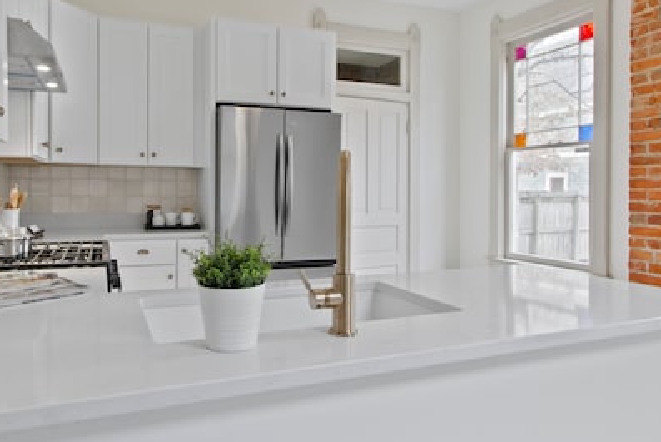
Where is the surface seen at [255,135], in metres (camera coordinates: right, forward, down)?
(-0.51, 3.45, -0.58)

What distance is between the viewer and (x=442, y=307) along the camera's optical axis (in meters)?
1.37

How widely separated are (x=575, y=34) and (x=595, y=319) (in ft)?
10.7

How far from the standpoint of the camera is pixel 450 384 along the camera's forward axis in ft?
3.47

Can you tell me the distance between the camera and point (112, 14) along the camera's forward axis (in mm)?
3533

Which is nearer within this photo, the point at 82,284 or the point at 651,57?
the point at 82,284

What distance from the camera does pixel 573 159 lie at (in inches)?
154

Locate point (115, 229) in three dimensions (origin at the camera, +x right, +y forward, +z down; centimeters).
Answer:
(-151, 358, 5)

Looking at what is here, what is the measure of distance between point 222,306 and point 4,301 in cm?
73

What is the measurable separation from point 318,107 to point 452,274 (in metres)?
2.24

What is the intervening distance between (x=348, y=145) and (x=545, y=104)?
5.15 ft

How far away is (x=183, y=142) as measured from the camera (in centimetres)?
356

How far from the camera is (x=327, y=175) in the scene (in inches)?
145

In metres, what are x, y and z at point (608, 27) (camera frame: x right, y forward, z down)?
(1.82, 3.44, -1.27)

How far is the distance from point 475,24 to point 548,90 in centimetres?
102

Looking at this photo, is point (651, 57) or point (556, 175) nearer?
point (651, 57)

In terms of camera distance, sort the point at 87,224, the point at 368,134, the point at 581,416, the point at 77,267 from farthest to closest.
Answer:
the point at 368,134, the point at 87,224, the point at 77,267, the point at 581,416

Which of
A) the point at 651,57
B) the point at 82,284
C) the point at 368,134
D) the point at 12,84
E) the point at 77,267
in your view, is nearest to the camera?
the point at 82,284

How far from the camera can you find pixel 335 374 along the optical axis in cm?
90

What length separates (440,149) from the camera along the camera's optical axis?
4848mm

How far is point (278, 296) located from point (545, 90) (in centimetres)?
343

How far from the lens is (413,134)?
4661mm

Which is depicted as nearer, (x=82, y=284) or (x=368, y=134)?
(x=82, y=284)
